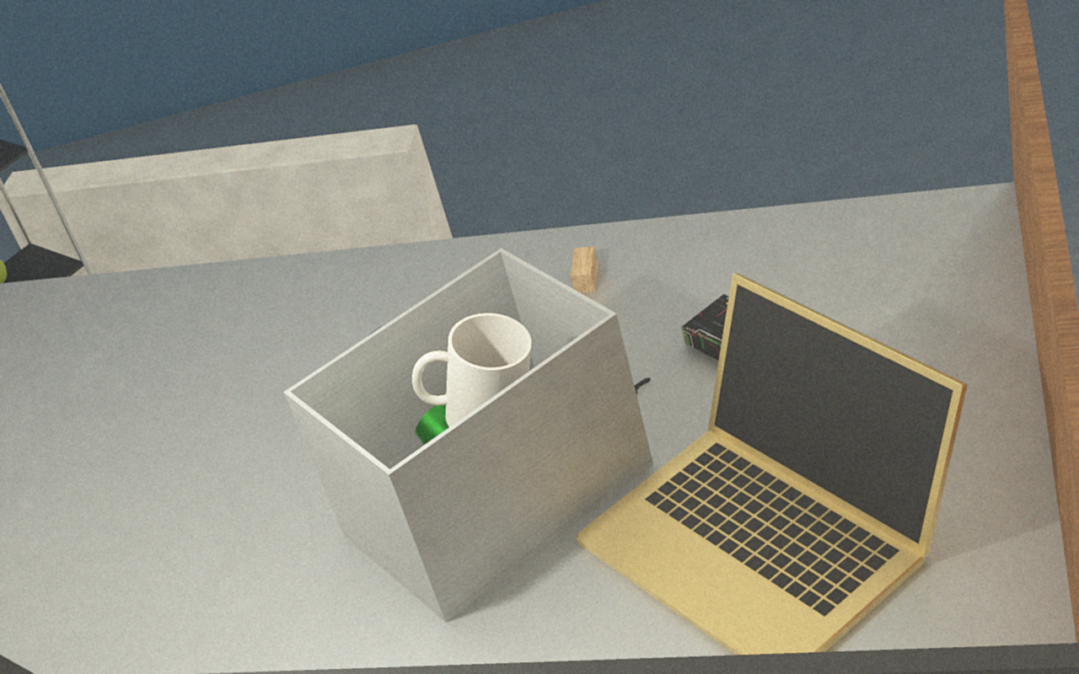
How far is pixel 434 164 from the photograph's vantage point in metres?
3.91

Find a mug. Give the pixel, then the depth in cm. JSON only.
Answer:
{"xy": [480, 350], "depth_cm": 178.7}

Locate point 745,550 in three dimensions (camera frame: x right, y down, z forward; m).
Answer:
(0.213, 0.221, 1.732)

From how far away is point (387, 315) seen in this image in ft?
7.26

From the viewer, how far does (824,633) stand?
1628 millimetres

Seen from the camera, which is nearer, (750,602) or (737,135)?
(750,602)

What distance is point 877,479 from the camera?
170.3cm

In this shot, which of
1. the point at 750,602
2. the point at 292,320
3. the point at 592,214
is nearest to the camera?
the point at 750,602

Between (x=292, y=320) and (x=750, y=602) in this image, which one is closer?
(x=750, y=602)

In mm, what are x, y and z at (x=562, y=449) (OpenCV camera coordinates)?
(25, 119, 1775)

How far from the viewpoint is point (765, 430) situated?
5.956ft

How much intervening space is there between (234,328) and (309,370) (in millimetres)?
168

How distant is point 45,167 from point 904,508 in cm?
316.2

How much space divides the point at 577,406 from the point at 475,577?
0.21 m

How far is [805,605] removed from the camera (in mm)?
1660

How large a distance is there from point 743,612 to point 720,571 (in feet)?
0.21

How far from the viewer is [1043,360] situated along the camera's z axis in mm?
1758

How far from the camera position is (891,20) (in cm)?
395.2
